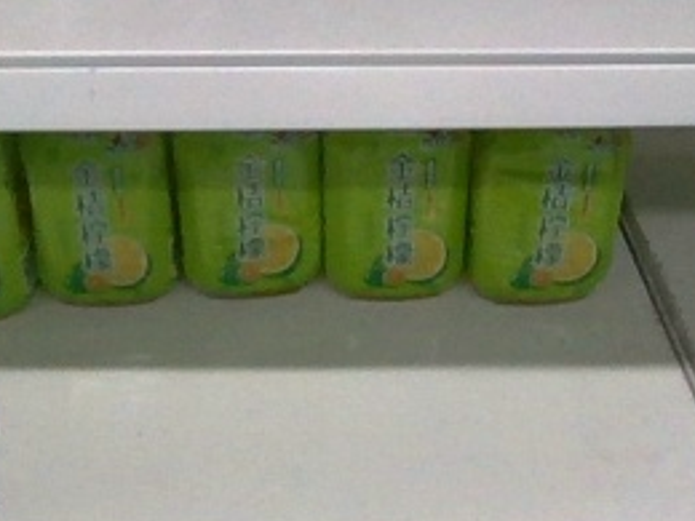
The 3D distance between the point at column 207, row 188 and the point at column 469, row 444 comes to 22.6 cm.
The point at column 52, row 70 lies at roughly 46.2 cm from the camera.
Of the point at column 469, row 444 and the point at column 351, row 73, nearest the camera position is the point at column 351, row 73.
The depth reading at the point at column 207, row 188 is 68.1 cm.
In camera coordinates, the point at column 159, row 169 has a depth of 67.5 cm.
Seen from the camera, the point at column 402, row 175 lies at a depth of 67.7 cm.
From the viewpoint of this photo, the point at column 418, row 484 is 62.9 cm away.
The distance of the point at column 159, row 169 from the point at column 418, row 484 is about 24.9 cm.
